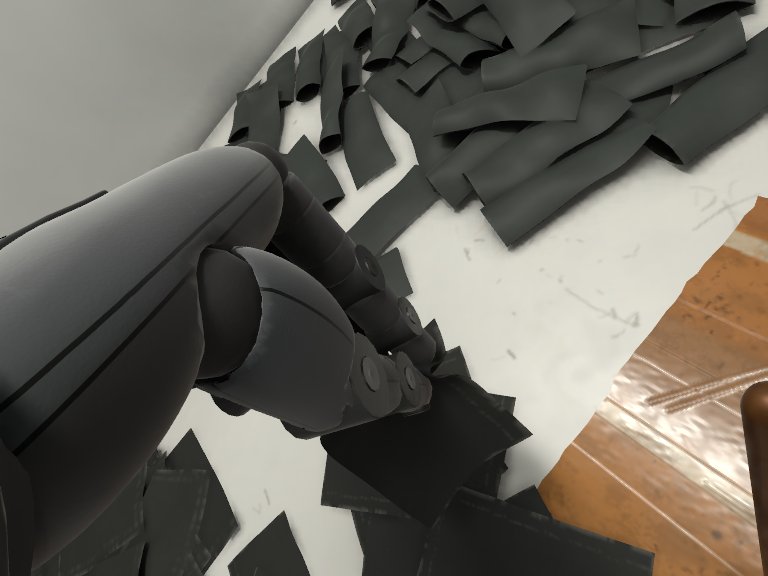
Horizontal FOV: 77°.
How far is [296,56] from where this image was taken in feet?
2.098

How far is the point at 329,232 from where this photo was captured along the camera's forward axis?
0.470ft

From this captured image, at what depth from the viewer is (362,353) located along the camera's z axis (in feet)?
0.407

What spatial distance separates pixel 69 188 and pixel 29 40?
17.0 cm

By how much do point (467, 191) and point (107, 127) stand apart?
1.656 ft

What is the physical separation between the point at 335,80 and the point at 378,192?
155 millimetres

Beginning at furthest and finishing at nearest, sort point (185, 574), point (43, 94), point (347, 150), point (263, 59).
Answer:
point (263, 59)
point (43, 94)
point (347, 150)
point (185, 574)

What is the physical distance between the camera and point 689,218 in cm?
27.2

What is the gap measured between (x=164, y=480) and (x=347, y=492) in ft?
0.639

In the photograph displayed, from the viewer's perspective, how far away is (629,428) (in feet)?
0.802

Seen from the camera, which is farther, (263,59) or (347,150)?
(263,59)

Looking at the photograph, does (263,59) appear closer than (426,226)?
No

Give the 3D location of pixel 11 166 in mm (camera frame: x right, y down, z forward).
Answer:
(-445, -145, 574)

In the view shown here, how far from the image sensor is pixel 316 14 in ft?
2.168

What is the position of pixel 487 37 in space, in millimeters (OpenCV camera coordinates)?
(88, -212, 407)

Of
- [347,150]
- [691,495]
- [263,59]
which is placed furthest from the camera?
[263,59]

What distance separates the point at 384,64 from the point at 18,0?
15.69 inches

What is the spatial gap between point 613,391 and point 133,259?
251 mm

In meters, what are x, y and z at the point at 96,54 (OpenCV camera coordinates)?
(-0.343, -0.278, 0.574)

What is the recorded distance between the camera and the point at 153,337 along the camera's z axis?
0.221 ft

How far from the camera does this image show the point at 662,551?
0.711ft

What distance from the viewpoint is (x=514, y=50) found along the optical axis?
0.373m

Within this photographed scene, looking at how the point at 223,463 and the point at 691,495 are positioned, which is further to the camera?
the point at 223,463
